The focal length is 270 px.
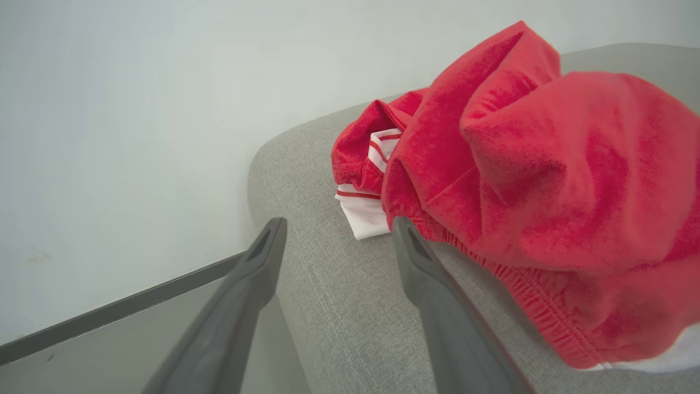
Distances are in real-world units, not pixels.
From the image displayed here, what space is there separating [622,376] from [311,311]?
178mm

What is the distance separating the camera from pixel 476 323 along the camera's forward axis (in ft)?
0.21

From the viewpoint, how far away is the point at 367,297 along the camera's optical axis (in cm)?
17.6

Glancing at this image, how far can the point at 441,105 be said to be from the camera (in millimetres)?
135

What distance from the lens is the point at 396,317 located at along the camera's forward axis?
16.1 cm

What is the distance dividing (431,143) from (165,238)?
565mm

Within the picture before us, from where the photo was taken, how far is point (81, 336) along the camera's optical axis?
1.736ft

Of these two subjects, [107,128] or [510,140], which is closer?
[510,140]

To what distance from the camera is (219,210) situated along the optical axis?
53.1 centimetres

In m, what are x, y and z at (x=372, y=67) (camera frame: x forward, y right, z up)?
(0.465, 0.037, 0.260)

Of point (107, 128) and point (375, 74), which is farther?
point (375, 74)

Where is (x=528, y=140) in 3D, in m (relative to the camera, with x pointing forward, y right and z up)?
(0.089, 0.059, 0.025)

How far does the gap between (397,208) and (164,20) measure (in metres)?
0.40

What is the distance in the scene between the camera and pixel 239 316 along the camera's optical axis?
0.07 m

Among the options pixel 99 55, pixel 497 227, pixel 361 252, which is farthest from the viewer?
pixel 99 55

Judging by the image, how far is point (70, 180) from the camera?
15.65 inches

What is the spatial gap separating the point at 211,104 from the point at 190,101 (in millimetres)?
29

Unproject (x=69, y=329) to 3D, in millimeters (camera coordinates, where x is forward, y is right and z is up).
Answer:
(534, -595, -237)

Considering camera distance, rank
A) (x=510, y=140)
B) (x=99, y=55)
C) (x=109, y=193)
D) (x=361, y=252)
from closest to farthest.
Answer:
1. (x=510, y=140)
2. (x=361, y=252)
3. (x=99, y=55)
4. (x=109, y=193)

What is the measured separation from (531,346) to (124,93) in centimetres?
52.4

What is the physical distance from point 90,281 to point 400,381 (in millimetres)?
656

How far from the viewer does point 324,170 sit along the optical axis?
0.896 ft

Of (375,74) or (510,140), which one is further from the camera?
(375,74)
